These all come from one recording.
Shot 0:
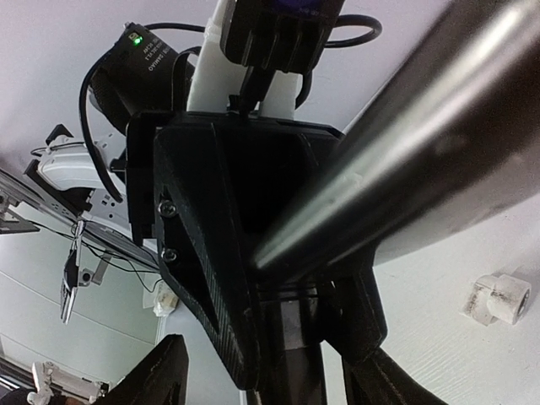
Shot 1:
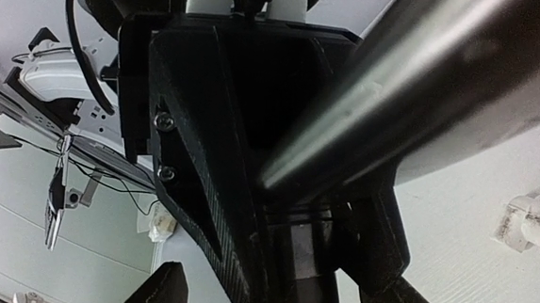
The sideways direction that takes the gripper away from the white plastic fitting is left.
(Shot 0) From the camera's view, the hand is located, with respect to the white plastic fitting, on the left.
